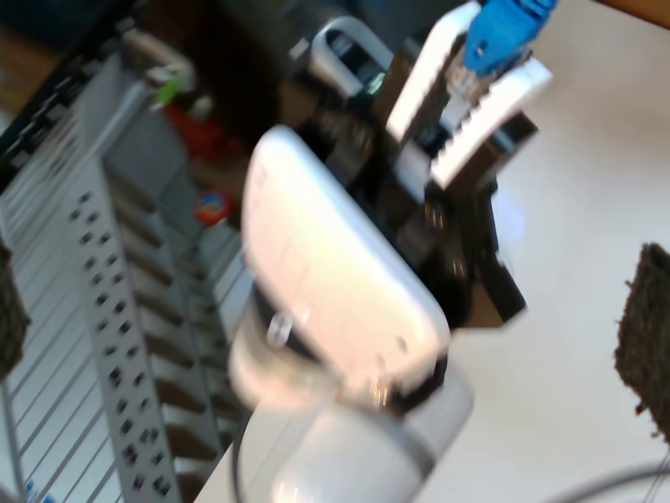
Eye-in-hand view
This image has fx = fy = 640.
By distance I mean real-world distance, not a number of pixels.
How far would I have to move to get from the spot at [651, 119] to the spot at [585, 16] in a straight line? about 1.2 feet
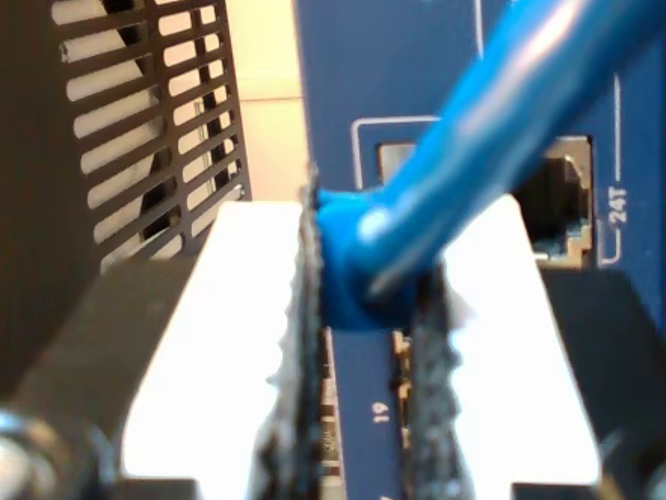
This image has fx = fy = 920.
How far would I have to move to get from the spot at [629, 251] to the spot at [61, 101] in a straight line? about 0.9 feet
